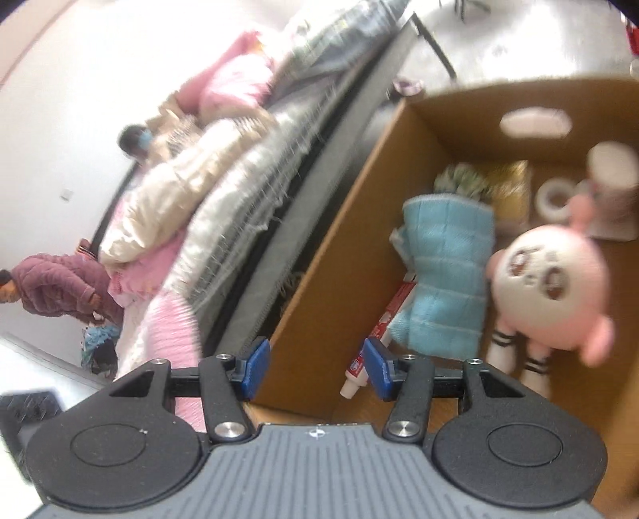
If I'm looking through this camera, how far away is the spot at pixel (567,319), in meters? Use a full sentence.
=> The range from the camera to the spot at pixel (567,319) is 0.141 meters.
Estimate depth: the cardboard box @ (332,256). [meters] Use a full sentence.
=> From where the picture was taken, the cardboard box @ (332,256) is about 0.275 meters away.
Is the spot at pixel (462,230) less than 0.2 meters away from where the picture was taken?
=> No.
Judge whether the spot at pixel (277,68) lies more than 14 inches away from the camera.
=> Yes.
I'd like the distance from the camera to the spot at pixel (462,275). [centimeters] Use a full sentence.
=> Looking through the camera, the spot at pixel (462,275) is about 23.2 centimeters away.
